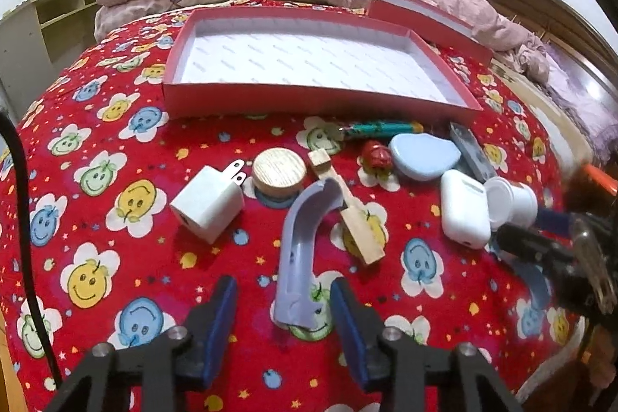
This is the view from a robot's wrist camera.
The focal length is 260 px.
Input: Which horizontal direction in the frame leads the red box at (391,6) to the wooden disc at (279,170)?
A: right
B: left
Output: B
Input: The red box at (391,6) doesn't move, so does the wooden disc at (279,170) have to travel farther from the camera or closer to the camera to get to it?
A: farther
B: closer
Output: A
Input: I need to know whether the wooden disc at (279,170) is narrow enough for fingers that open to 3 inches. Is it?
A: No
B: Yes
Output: B
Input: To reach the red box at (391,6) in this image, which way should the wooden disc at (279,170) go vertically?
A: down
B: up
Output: B
